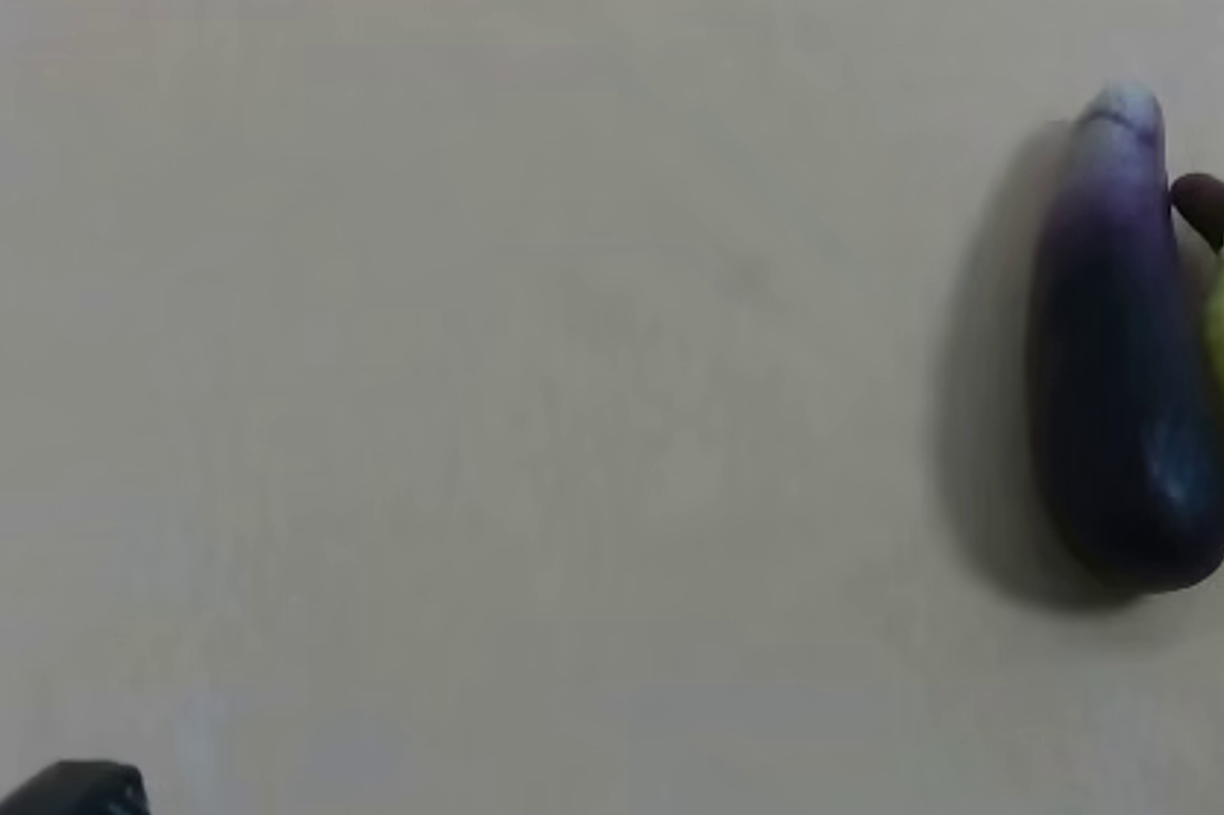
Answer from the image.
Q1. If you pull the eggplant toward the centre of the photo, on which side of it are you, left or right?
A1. Left

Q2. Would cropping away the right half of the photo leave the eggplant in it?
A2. No

